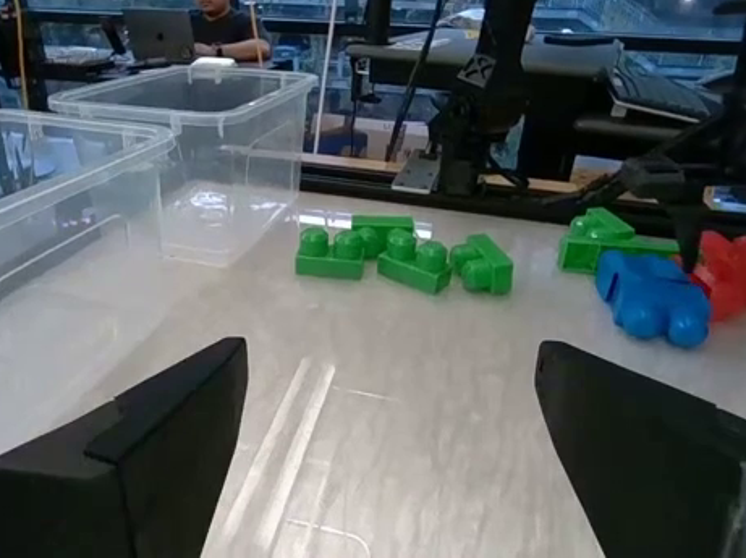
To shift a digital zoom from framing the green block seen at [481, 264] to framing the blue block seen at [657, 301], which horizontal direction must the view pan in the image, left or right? right
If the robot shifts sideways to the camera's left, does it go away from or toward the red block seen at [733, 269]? away from
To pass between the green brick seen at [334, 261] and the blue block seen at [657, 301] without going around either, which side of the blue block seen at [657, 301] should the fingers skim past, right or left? left
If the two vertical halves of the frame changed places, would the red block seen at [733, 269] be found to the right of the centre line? no
